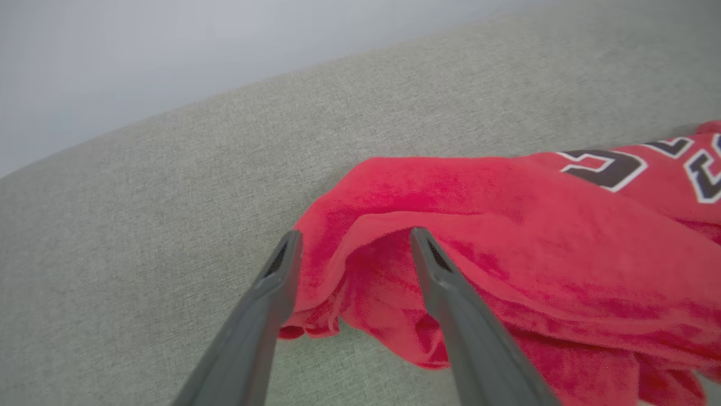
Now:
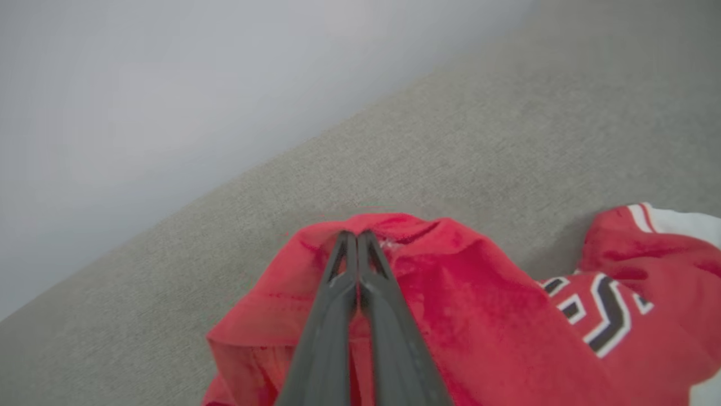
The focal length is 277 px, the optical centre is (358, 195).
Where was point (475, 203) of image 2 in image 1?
[555, 120]
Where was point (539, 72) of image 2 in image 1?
[623, 28]
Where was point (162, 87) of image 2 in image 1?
out of view
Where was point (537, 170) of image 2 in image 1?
[615, 105]
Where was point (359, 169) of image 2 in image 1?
[441, 72]
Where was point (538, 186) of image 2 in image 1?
[615, 118]
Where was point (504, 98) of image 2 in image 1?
[589, 42]
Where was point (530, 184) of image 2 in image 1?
[608, 115]
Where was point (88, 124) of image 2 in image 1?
out of view
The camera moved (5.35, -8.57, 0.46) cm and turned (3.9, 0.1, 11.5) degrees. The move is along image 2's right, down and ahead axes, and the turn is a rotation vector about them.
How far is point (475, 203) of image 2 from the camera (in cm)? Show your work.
Match in image 1: (555, 120)
Lens distortion: small
Without the rotation = (555, 120) rotated by (-3.9, -0.1, -11.5) degrees = (534, 103)
Shift in y = 103 - 203 = -100 px
Pixels from centre = 103 - 195 = -92 px
Depth = (focal length * move down - pixels from centre * move ahead) / shift = (277 * (-8.57) - (-92) * 0.46) / (-100) = (-2373.89 - (-42.32)) / (-100) = -2331.57 / (-100) = 23.3 cm
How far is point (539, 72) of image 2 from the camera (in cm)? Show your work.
Match in image 1: (623, 28)
Lens distortion: too large to triangulate
Depth ≈ 29.7 cm
